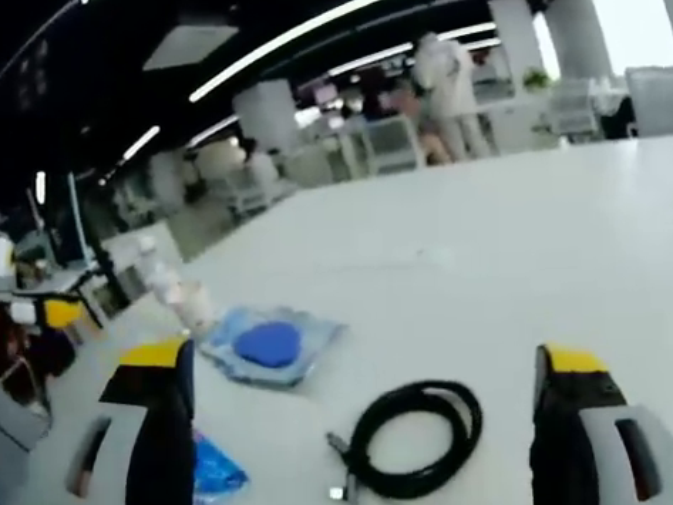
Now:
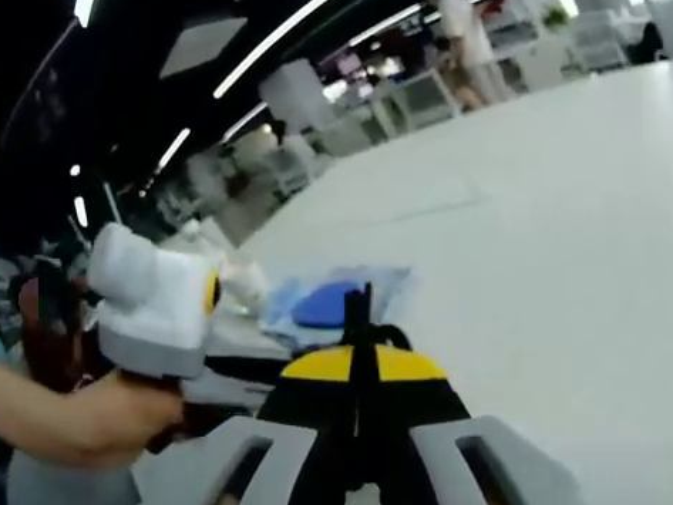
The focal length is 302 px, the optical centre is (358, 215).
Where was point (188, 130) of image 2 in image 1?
[158, 128]
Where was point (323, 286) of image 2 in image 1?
[265, 324]
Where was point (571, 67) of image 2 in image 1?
[542, 128]
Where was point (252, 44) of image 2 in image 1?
[237, 56]
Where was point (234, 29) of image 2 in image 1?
[223, 36]
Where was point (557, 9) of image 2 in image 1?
[539, 72]
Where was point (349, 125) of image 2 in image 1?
[315, 154]
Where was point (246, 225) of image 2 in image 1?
[197, 234]
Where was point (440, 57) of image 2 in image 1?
[414, 102]
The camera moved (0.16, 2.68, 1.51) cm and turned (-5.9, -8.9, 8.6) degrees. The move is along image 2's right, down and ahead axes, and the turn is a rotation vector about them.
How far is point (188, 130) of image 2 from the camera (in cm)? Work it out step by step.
Same point in image 1: (158, 128)
Lens distortion: too large to triangulate
Estimated depth ≈ 498.6 cm
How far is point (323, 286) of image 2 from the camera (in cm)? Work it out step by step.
Same point in image 1: (265, 324)
Lens distortion: too large to triangulate
Estimated depth ≈ 40.1 cm
